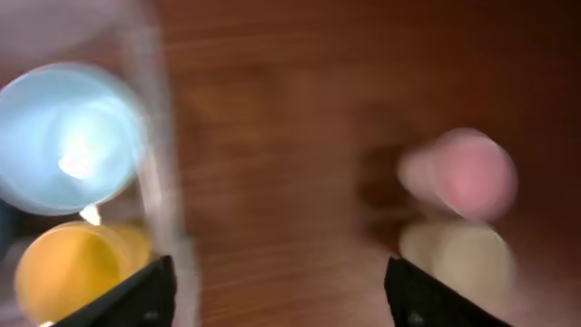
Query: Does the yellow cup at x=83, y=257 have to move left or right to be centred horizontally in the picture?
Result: right
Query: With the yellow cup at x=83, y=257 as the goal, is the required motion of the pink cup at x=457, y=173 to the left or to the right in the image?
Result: left
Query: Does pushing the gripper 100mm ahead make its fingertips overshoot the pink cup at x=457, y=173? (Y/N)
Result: N
